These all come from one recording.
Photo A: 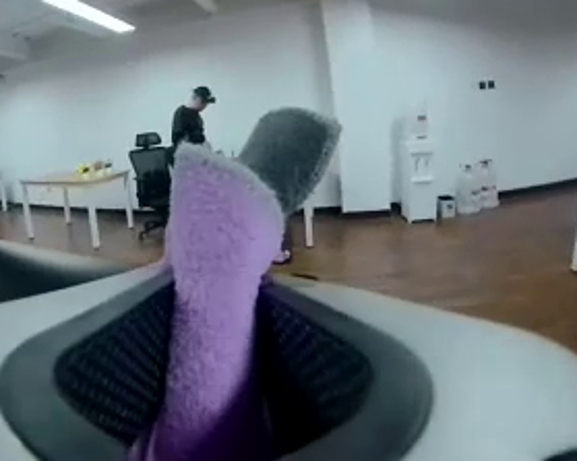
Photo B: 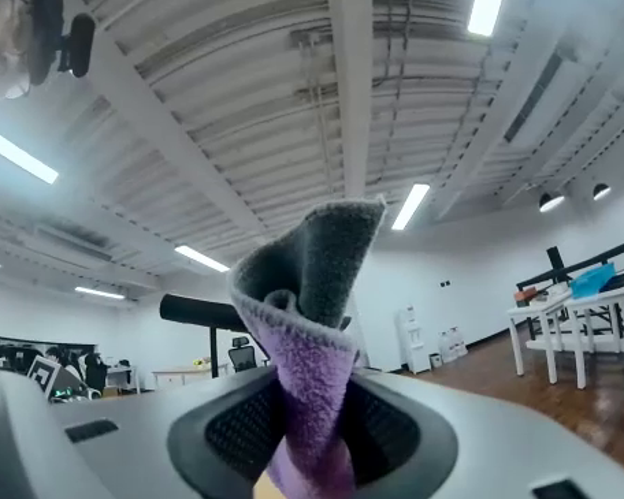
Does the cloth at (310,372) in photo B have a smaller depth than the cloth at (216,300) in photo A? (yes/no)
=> yes
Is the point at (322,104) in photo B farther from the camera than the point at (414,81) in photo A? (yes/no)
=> no
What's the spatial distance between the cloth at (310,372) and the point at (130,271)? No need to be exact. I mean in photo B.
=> ~18 feet
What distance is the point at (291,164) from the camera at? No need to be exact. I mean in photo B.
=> ~8 feet
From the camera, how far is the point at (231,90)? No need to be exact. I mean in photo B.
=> ~5 feet
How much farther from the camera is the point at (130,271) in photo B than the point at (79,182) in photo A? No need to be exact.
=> 3 feet
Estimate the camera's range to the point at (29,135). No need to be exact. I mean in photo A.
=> ~12 feet
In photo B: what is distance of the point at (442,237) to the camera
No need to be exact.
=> ~12 feet
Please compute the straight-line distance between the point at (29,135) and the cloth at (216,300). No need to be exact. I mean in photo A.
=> ~18 feet
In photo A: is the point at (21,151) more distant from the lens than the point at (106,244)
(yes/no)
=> yes
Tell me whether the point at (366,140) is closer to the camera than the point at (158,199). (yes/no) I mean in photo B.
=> yes
